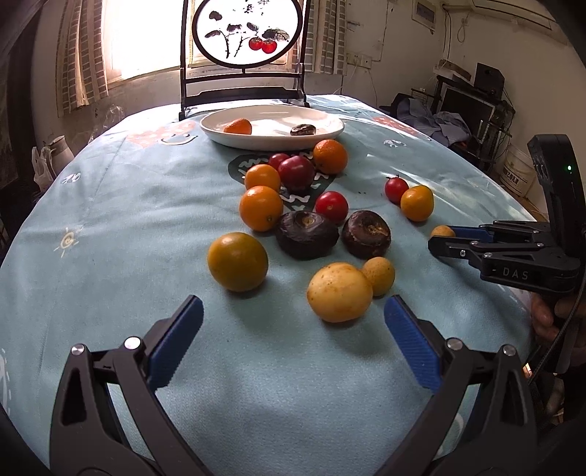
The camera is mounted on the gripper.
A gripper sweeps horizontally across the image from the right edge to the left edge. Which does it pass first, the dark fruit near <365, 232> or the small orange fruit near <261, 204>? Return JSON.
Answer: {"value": "the dark fruit"}
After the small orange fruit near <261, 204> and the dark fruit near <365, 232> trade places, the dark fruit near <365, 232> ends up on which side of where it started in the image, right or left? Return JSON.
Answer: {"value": "left"}
